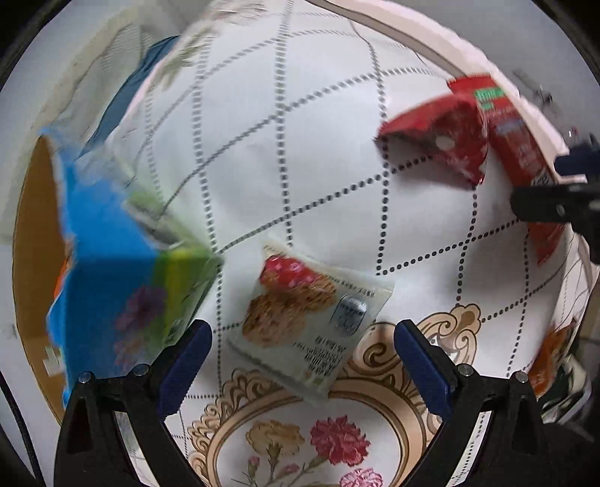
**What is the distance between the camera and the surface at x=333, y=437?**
14 centimeters.

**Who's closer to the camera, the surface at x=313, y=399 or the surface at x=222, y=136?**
The surface at x=222, y=136.

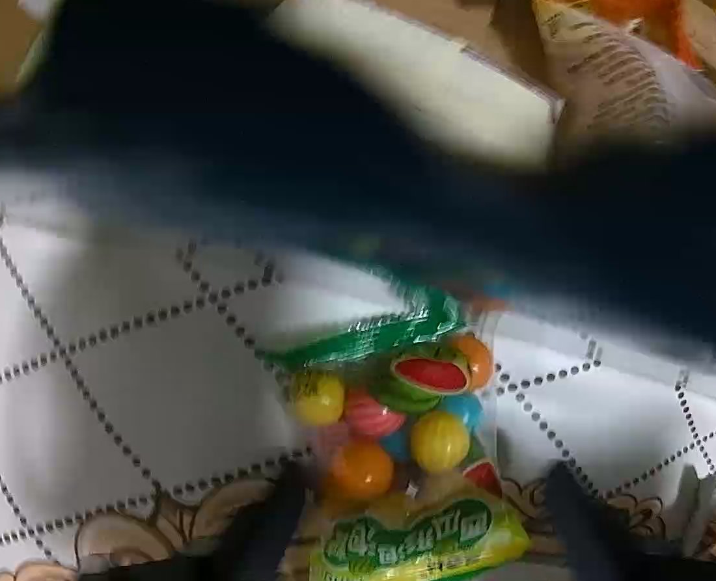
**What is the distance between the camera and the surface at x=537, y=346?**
13 centimeters.

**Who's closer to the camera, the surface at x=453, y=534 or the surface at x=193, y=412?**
The surface at x=453, y=534.

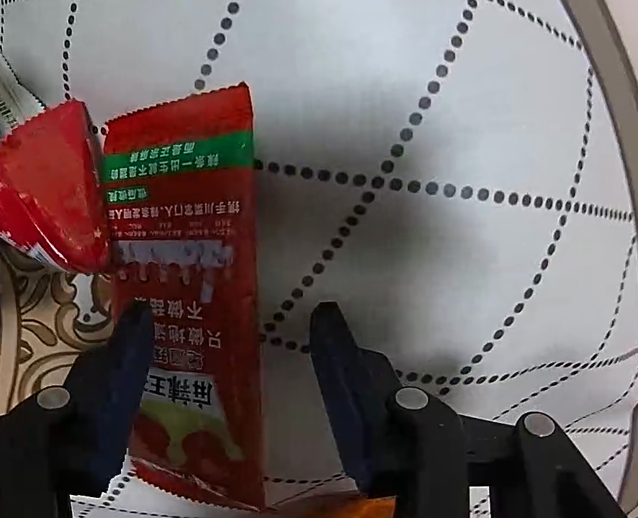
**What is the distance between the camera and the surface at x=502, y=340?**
13 centimeters.

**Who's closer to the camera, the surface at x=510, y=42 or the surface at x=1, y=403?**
The surface at x=510, y=42.

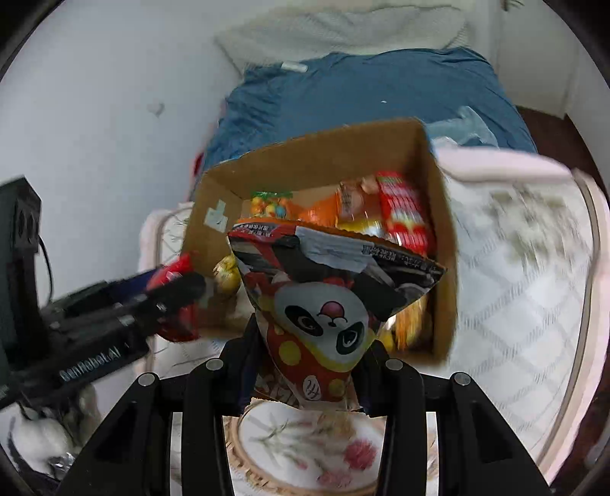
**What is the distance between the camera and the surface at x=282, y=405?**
29 centimeters.

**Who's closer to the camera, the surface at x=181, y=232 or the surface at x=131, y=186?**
The surface at x=181, y=232.

